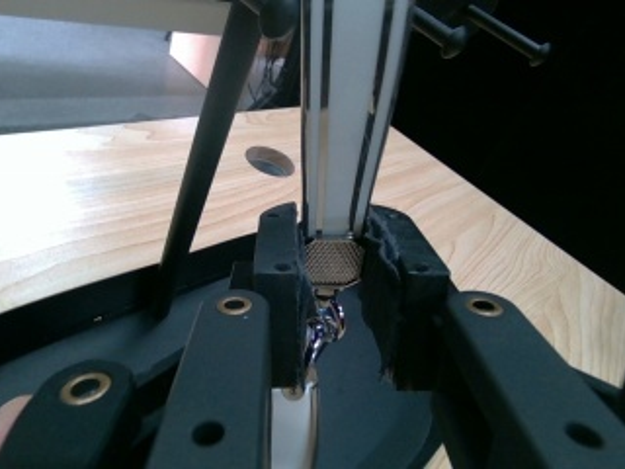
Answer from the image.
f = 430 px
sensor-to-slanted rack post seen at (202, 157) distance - 16 cm
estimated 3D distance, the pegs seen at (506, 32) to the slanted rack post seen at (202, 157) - 12 cm
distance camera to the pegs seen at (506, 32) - 16 cm
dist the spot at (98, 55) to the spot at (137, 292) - 203 cm
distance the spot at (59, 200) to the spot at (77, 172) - 3 cm
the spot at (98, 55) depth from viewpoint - 185 cm
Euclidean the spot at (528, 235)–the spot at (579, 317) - 12 cm
